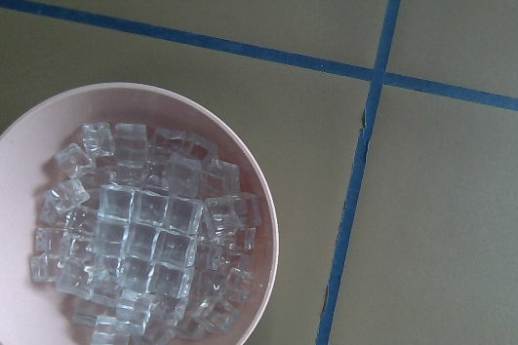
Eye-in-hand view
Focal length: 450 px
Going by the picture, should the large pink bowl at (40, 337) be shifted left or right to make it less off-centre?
Right

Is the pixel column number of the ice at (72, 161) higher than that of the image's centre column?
No

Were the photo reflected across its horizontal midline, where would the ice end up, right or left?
Left

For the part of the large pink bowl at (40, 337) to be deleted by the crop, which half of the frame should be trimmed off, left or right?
Left

